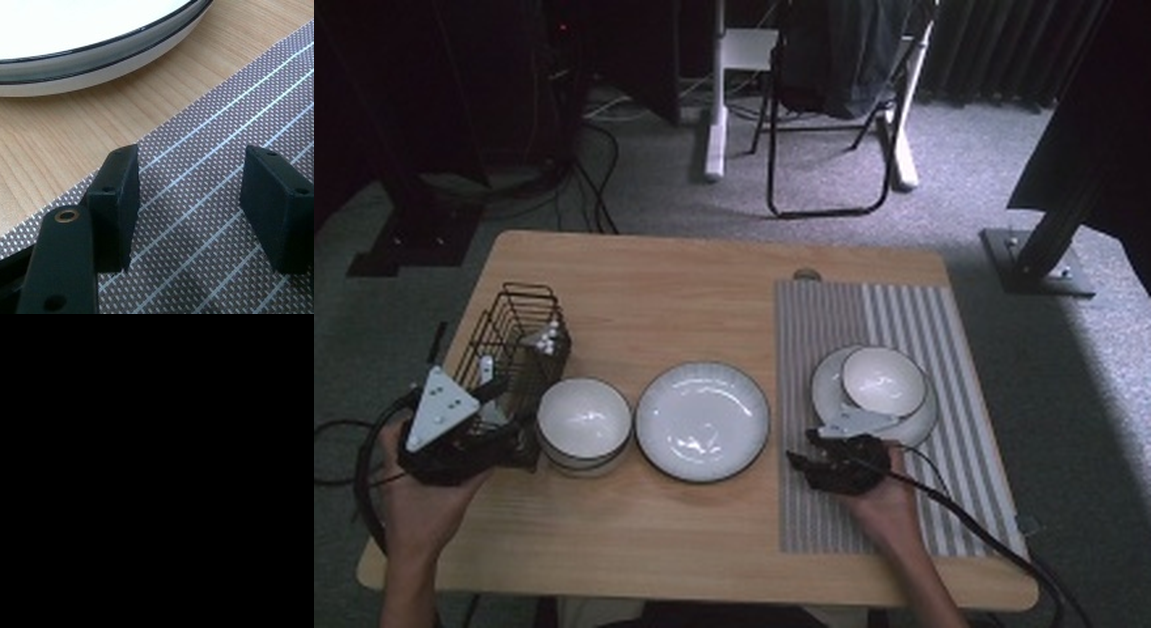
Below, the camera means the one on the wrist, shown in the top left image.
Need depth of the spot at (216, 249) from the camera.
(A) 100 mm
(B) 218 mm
(A) 100 mm
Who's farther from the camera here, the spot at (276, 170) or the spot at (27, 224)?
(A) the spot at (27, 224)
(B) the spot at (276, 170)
(A) the spot at (27, 224)
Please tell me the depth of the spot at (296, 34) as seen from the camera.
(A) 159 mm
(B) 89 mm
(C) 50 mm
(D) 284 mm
(A) 159 mm
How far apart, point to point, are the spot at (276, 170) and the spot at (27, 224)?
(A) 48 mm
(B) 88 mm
(B) 88 mm
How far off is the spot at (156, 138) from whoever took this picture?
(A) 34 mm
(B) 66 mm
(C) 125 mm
(C) 125 mm
